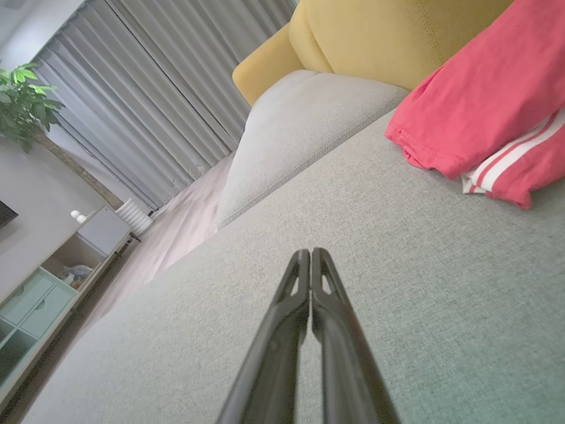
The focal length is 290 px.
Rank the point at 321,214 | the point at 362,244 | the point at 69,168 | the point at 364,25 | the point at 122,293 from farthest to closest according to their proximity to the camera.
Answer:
the point at 69,168, the point at 122,293, the point at 364,25, the point at 321,214, the point at 362,244

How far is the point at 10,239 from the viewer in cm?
242.7

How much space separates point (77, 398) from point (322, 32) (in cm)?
137.1

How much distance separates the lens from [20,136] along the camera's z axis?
2943mm

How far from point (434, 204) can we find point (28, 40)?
452.3 centimetres

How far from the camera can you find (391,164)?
290 mm

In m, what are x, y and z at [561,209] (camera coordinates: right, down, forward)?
(0.161, -0.002, 0.151)

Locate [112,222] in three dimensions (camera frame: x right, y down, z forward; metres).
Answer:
(-1.648, 0.106, 2.959)

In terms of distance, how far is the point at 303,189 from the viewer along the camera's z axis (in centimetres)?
38.2

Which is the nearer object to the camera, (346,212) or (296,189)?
(346,212)

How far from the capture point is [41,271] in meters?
2.11

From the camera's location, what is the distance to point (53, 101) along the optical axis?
3033 mm

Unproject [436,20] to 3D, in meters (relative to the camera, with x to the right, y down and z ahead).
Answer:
(0.264, -0.328, 0.492)

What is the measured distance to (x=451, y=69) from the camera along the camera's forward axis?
0.25 meters

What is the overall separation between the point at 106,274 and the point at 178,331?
10.439ft

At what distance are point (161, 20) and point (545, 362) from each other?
4.03m

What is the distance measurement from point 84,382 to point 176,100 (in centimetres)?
370.7

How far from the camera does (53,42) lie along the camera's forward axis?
3.33 meters

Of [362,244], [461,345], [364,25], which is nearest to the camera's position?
[461,345]

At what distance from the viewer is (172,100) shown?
3.62 meters

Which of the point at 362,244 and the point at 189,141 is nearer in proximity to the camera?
the point at 362,244

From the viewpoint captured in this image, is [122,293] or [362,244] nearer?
[362,244]

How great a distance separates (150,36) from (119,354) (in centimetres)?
380.9
